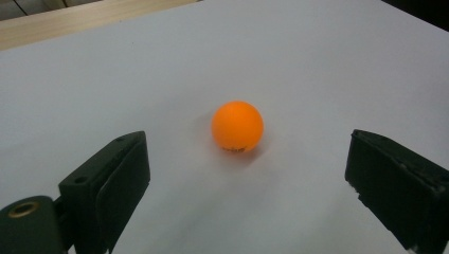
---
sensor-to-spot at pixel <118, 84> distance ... 22.0 centimeters
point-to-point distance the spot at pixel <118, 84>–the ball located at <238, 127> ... 13.3 centimeters
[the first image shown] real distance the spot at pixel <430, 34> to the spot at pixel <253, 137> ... 36.3 centimeters
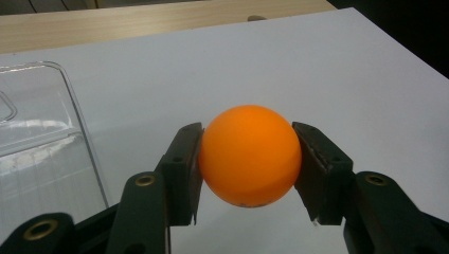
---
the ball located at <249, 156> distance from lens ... 6.9 centimeters
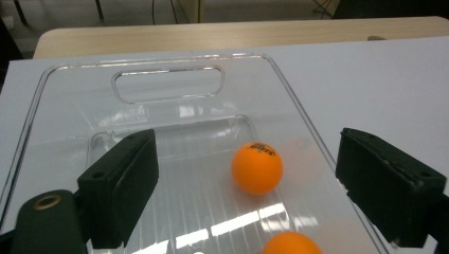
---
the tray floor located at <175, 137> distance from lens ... 22.1 centimeters
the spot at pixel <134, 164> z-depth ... 7.5 centimeters
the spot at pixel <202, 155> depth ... 21.3 centimeters
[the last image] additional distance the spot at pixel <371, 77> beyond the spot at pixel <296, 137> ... 8.1 centimeters
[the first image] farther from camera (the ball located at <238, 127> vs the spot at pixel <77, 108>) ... the spot at pixel <77, 108>
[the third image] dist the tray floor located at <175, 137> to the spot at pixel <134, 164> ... 14.7 centimeters
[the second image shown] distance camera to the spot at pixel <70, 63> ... 24.2 centimeters
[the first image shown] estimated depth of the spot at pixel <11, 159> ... 16.7 centimeters
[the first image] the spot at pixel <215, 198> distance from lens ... 16.5 centimeters
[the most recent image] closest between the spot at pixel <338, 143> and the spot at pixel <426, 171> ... the spot at pixel <426, 171>
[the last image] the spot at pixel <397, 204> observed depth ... 6.8 centimeters
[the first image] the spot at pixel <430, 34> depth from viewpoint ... 33.9 centimeters
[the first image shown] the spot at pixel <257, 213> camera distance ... 16.1 centimeters
